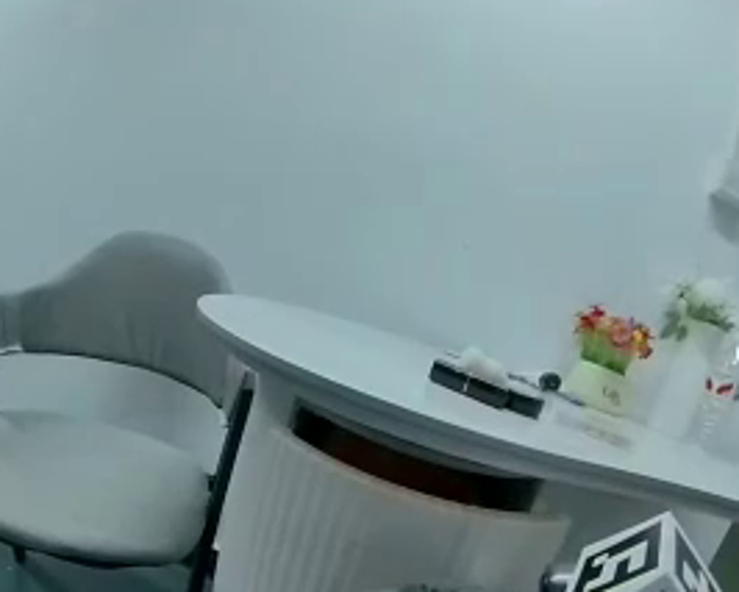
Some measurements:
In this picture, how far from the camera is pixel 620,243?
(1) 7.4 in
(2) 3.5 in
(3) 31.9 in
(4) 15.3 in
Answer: (3) 31.9 in
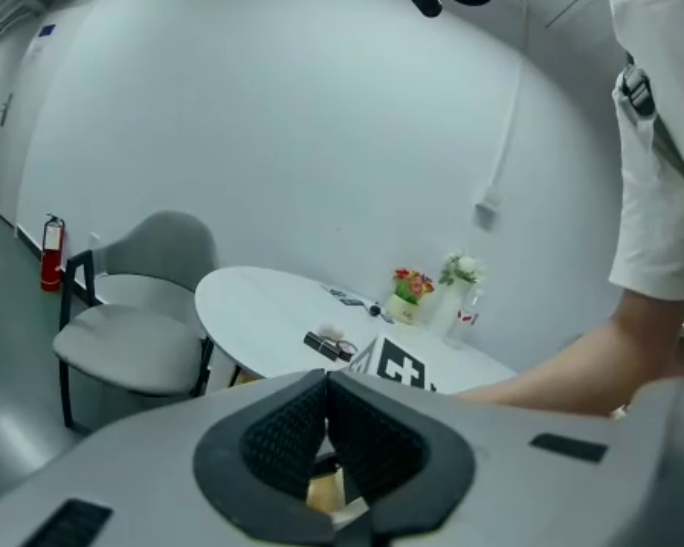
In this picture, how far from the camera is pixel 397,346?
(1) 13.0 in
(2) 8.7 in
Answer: (2) 8.7 in
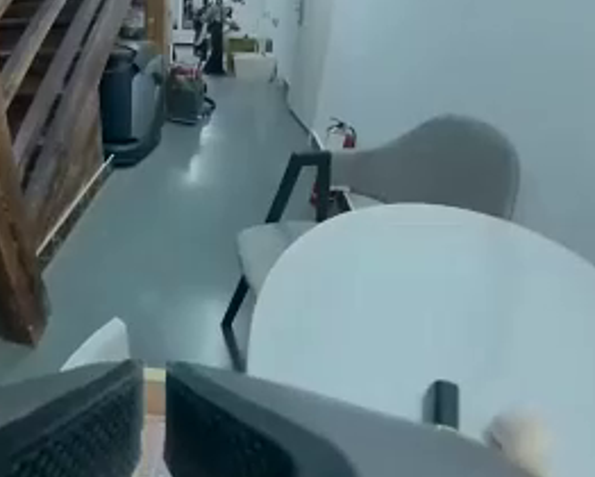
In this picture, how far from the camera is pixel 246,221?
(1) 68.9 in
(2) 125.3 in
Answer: (1) 68.9 in
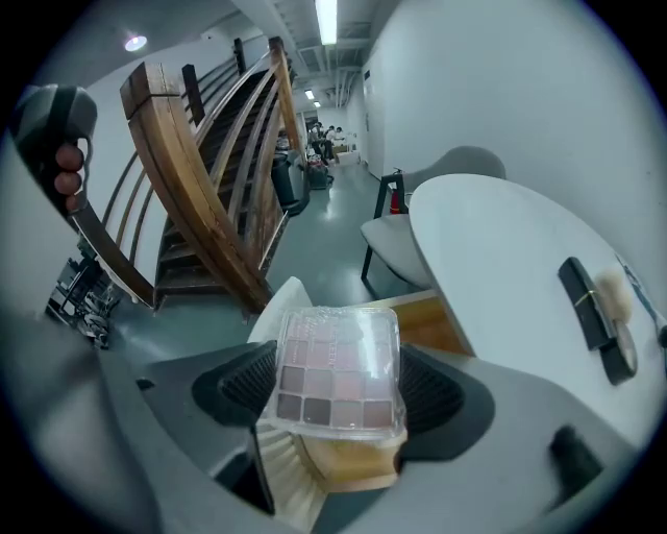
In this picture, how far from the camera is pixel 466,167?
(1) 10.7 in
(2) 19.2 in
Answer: (2) 19.2 in
